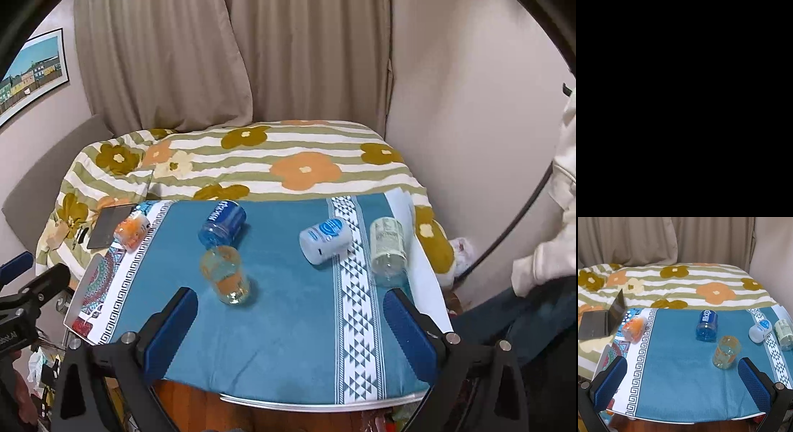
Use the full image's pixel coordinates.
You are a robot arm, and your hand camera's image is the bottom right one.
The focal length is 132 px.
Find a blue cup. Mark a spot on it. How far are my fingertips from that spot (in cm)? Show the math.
Where the fingertips would meet: pixel (682, 354), depth ≈ 13.1 cm
Blue cup: pixel (706, 326), depth ≈ 37.6 cm
Forward = object depth - fingertip depth = 37.6 - 13.1 = 24.5 cm
Right of the fingertips ≈ 6.8 cm
Down from the fingertips ≈ -1.8 cm
Total distance = √(forward² + right² + down²) = √(24.5² + 6.8² + (-1.8)²) = 25.5 cm
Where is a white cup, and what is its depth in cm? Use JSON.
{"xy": [759, 331], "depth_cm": 36.2}
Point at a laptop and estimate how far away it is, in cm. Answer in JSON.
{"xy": [603, 322], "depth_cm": 73.5}
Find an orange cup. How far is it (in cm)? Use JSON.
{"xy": [634, 331], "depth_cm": 38.3}
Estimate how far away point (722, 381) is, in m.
0.312
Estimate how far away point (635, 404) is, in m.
0.265
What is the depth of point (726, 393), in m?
0.286
